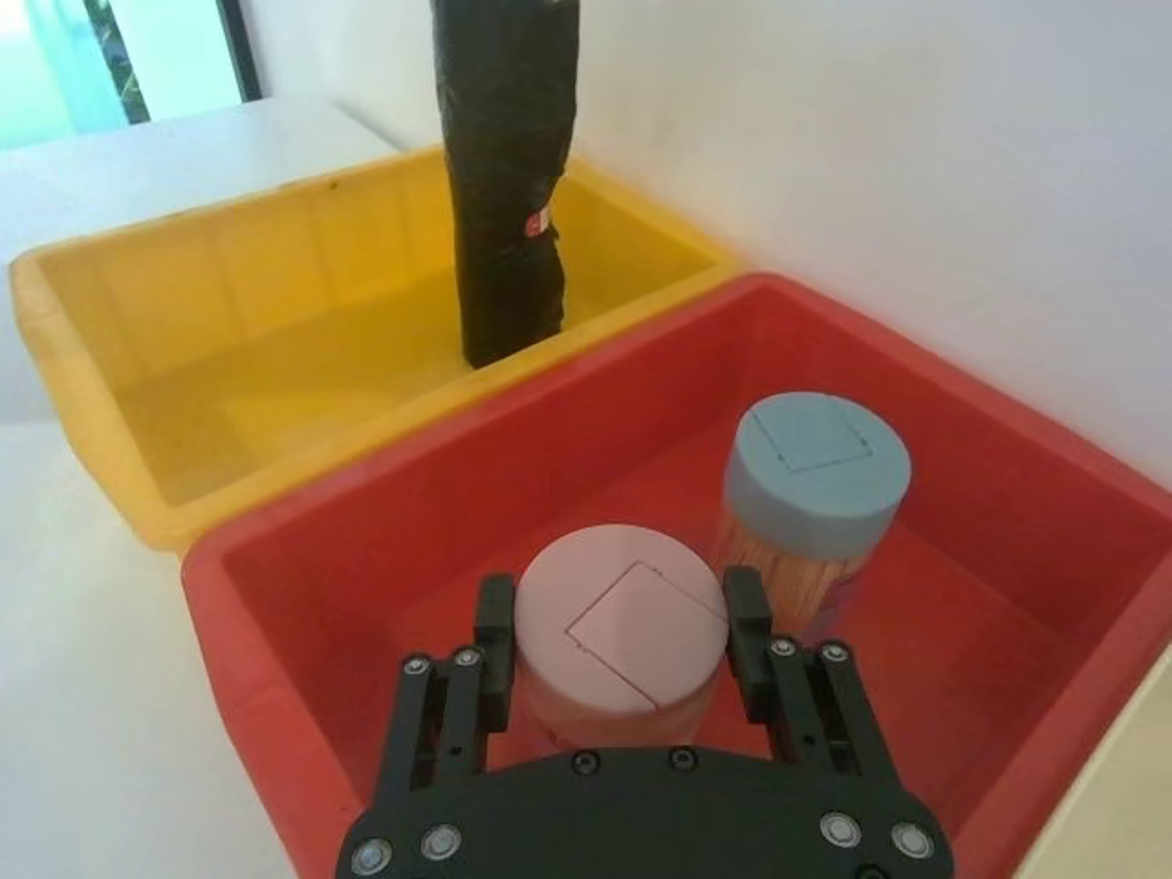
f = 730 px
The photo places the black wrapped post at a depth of 244 mm.
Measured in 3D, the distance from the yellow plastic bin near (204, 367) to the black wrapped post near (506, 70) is 204 mm.
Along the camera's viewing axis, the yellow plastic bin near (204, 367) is 341 mm out.
